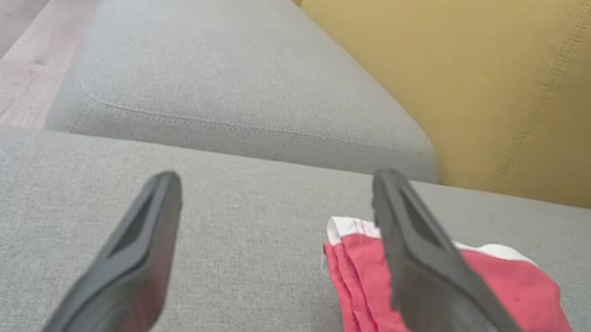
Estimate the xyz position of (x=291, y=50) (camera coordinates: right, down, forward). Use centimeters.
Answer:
(-0.7, -20.9, 87.8)

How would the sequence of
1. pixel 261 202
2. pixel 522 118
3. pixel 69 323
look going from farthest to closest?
pixel 522 118
pixel 261 202
pixel 69 323

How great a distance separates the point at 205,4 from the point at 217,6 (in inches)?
1.05

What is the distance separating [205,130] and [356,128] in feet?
0.725

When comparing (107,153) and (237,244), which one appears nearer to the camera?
(237,244)

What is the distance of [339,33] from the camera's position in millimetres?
1287

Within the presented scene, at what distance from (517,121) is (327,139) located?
274 millimetres

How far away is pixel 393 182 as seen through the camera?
0.331ft

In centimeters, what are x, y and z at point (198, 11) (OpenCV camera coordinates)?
(-19.3, -30.7, 95.3)

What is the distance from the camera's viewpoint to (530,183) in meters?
0.738

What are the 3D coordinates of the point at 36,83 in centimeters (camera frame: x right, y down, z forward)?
(-71.1, -22.6, 130.1)

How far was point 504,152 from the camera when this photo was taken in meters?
0.728

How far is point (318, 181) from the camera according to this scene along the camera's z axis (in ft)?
1.570

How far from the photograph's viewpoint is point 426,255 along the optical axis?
0.082 m

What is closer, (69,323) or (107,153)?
(69,323)

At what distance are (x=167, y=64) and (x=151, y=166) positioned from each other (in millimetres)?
298

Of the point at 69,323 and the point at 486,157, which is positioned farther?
the point at 486,157

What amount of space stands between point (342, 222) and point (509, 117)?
0.516 meters

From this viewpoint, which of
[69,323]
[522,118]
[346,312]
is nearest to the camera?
[69,323]

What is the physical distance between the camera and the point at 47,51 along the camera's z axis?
1.523 meters

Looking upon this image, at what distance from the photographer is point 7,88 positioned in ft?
4.036

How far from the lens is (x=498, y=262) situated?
303mm

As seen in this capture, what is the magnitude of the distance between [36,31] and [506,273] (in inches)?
70.20
